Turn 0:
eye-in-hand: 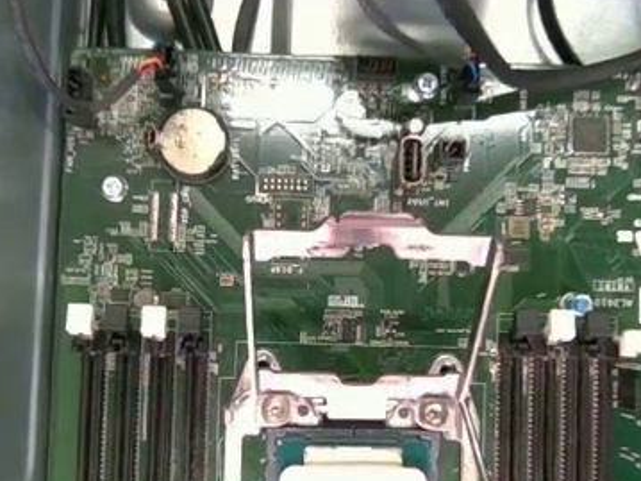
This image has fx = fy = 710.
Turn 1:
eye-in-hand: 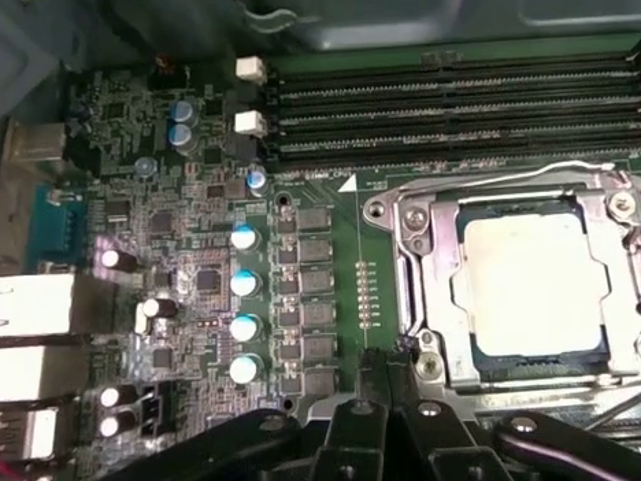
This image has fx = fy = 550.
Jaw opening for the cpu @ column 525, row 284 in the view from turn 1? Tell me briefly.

5.0 centimeters

